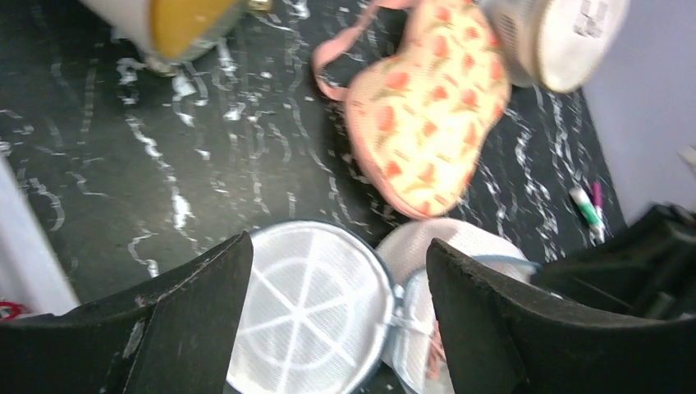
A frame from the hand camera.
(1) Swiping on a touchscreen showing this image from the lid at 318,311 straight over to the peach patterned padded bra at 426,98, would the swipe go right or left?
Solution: right
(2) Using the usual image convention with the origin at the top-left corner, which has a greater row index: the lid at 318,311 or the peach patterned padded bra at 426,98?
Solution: the lid
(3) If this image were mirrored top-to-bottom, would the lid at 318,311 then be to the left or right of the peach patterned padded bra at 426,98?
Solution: left
